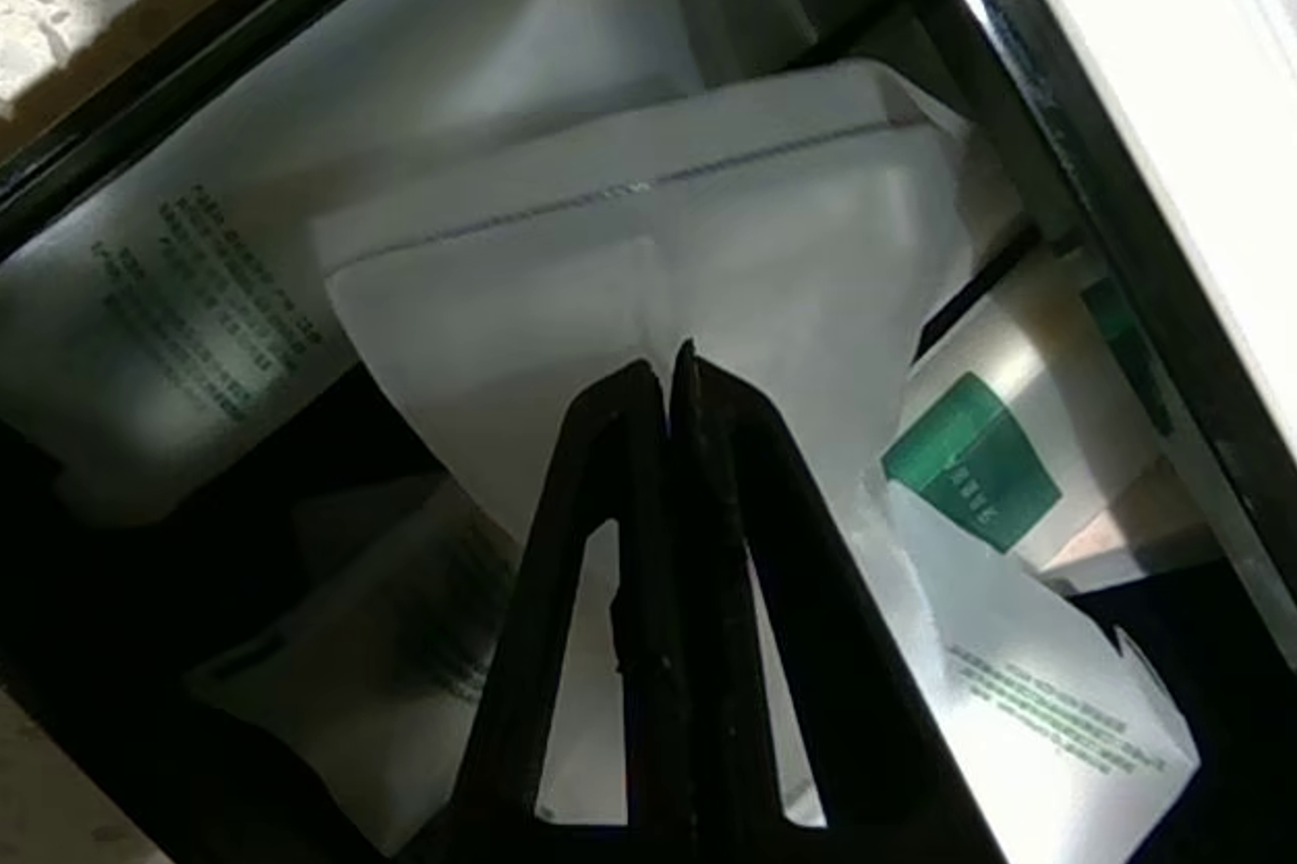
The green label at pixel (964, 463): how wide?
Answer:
Roughly 0.6 inches
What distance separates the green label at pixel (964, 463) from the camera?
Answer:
Roughly 6.7 inches
